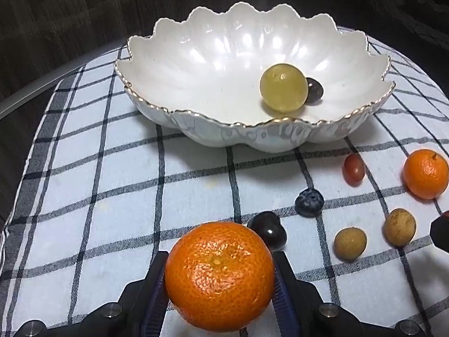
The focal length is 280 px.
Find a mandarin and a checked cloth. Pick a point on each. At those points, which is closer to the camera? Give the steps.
Mandarin: at (219, 276), depth ≈ 9.1 cm
Checked cloth: at (115, 206), depth ≈ 21.5 cm
Comparison: 9.1 < 21.5
Closer to the camera: mandarin
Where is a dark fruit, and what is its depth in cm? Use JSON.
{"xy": [314, 91], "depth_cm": 26.4}
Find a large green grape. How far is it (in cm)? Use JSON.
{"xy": [284, 88], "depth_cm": 23.7}
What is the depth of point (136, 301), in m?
0.08
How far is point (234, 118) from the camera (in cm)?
26.4
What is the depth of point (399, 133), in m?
0.25
